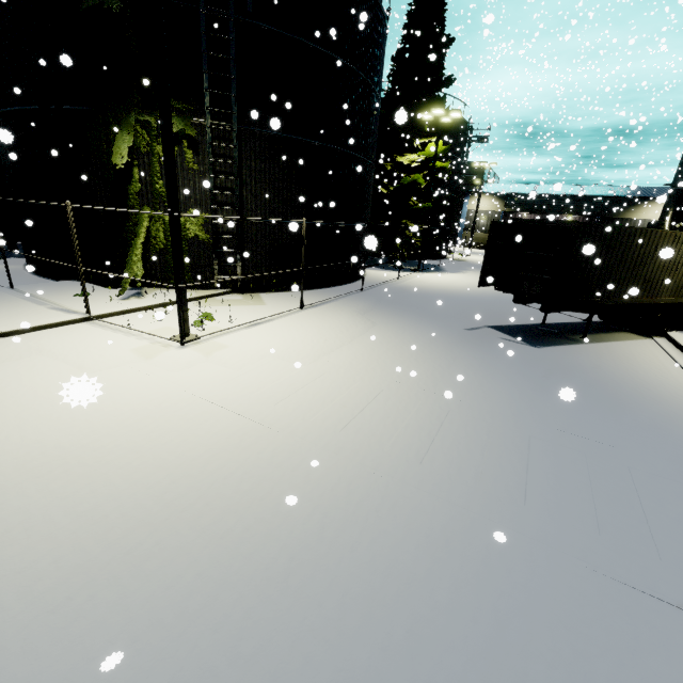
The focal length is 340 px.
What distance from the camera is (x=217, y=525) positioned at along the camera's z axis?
3877mm

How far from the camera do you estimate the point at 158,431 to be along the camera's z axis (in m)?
5.40

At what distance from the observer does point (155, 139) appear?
11617 mm

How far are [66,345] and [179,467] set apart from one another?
5.68 metres

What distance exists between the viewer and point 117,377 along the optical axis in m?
6.96

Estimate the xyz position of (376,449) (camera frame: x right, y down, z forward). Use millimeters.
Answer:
(545, 1702, 5367)

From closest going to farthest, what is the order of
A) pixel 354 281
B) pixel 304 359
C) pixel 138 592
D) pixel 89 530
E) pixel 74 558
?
pixel 138 592, pixel 74 558, pixel 89 530, pixel 304 359, pixel 354 281

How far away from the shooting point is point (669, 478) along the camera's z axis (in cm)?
521

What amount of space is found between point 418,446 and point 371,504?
4.98 ft

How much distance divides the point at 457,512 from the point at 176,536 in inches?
130

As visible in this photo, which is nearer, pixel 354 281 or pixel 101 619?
pixel 101 619

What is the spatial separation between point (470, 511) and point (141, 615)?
11.9 ft

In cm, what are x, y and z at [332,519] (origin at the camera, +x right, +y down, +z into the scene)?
(-11, 211, 406)

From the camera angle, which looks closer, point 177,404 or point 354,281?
point 177,404

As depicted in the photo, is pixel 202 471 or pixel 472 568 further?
pixel 202 471

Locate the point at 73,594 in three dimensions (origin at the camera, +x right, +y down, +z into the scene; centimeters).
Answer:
(-243, 230, 309)

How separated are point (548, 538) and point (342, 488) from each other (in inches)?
99.0

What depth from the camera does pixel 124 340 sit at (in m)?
8.51

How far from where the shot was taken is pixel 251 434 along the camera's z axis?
5.47 m

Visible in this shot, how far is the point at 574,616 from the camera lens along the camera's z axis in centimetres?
323

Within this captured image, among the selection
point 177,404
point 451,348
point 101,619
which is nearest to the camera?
point 101,619

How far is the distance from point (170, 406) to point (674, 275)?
16.1m

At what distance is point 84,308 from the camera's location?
10227 millimetres
